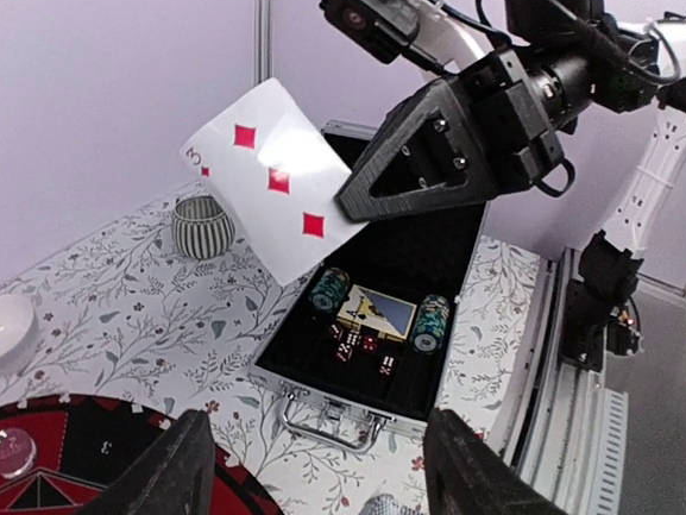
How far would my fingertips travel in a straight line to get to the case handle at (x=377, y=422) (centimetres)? 33.3 cm
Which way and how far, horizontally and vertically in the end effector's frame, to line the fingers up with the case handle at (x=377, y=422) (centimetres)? 6.0 cm right / 26.3 cm down
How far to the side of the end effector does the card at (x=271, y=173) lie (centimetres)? 2.2 cm left
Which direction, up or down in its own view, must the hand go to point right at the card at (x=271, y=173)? up
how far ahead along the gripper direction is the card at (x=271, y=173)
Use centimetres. 11.1 cm
